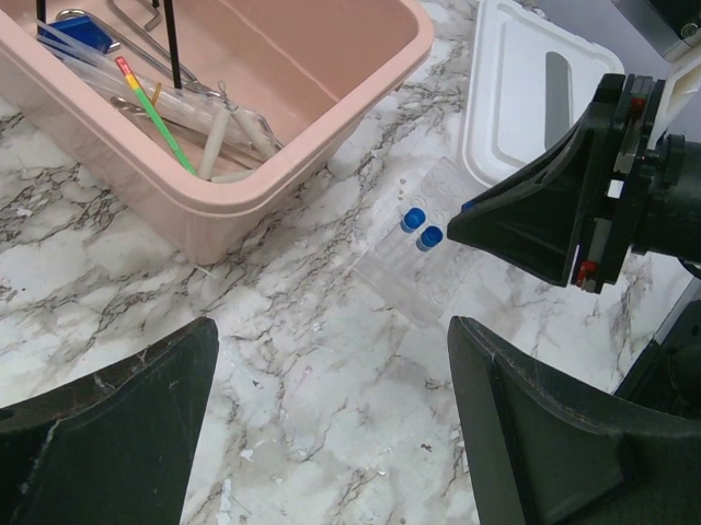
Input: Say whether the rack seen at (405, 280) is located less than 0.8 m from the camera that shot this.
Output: yes
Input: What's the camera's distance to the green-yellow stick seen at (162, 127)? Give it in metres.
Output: 0.333
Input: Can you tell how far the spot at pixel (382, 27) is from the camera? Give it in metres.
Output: 0.327
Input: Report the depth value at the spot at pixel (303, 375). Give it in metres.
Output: 0.342
